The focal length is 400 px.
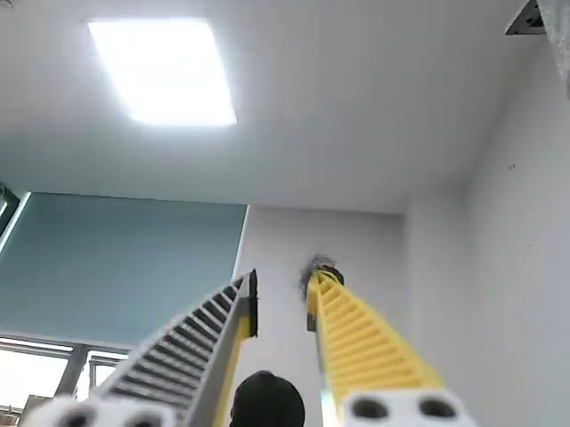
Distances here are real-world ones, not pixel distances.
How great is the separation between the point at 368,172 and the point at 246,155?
0.363m

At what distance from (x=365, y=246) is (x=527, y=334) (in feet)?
1.723

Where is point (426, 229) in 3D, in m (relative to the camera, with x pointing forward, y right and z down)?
(1.158, 0.429, 0.059)

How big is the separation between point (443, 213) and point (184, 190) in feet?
2.770

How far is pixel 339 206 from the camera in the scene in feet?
4.404

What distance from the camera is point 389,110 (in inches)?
38.82

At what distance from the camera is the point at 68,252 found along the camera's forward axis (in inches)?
60.35

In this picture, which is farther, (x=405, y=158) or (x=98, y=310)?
(x=98, y=310)

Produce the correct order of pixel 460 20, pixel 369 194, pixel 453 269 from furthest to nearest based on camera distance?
pixel 369 194
pixel 453 269
pixel 460 20

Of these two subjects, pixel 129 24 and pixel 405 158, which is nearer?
pixel 129 24

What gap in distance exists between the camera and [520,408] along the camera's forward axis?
30.49 inches

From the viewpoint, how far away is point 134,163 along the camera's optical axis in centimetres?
133.6

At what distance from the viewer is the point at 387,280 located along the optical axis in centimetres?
117.5

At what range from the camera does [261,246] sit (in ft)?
4.362

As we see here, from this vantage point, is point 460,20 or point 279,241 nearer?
point 460,20

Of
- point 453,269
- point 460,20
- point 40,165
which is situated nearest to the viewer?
point 460,20

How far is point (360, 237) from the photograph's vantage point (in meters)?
1.277

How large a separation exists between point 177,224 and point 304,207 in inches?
19.14

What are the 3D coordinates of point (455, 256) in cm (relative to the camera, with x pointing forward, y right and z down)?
(109.4, 48.4, 13.0)

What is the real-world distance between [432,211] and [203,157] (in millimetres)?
702

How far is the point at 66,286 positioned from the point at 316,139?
104.4 cm

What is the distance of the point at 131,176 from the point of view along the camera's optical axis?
55.31 inches

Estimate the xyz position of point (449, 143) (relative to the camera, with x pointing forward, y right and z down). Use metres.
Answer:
(1.039, 0.444, -0.166)
